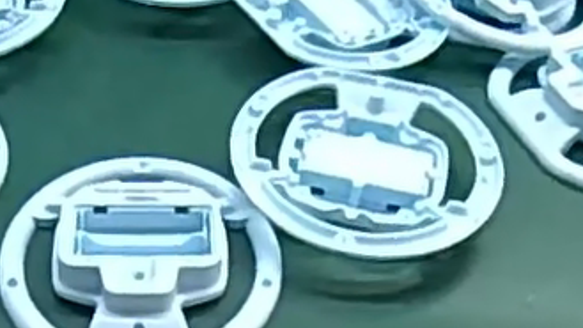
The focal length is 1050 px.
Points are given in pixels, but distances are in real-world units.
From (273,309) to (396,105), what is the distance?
11.6 cm

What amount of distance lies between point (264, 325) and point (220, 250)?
3.1 centimetres

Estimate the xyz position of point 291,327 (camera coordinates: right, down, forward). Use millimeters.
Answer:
(0, 60, 396)

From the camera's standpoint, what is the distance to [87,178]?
426 mm

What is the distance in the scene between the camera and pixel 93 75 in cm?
48.8

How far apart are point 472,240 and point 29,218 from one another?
176 millimetres

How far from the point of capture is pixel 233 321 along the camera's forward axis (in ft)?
1.273

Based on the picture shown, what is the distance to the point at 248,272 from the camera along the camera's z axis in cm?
40.9

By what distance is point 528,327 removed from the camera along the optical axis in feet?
1.354

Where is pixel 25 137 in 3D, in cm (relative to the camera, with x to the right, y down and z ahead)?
(-11.6, -1.1, 45.3)

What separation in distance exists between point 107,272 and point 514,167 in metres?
0.185

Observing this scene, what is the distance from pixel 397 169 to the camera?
1.447ft

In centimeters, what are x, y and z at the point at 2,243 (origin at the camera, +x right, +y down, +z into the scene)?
(-11.2, 3.1, 40.3)

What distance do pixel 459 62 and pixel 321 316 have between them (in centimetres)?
17.1

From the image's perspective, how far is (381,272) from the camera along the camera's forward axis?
421 millimetres

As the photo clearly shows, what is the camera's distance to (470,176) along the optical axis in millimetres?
437

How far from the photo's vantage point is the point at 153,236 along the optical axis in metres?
0.396
